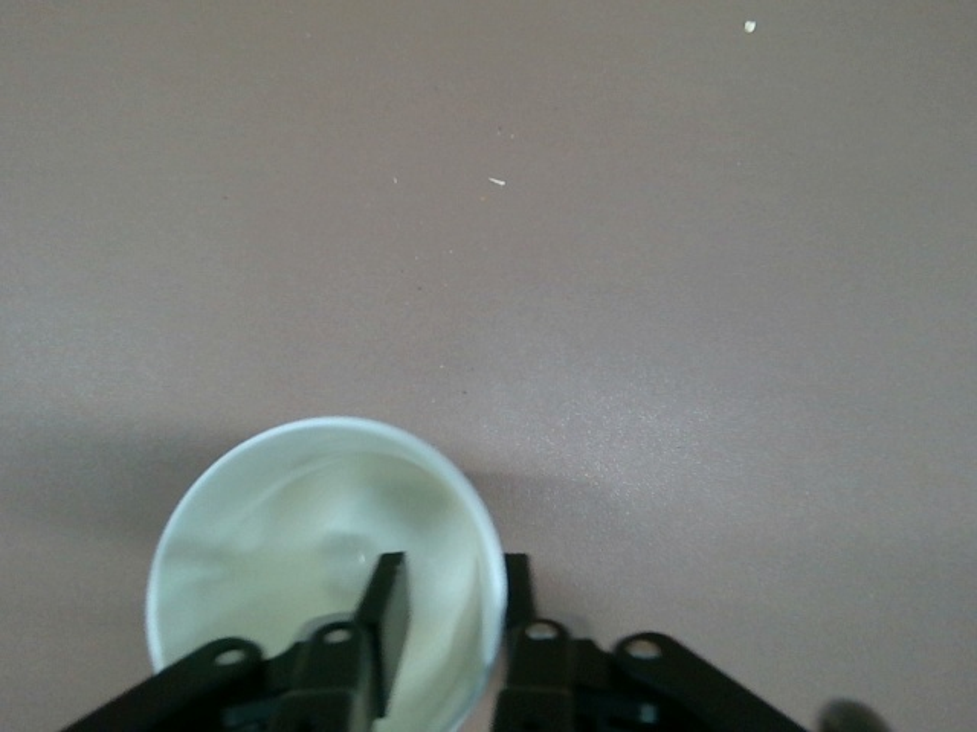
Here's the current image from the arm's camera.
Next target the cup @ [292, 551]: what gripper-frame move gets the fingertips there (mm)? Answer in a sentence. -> The fingertips need to go 49 mm to the left, 3 mm up and 15 mm forward.
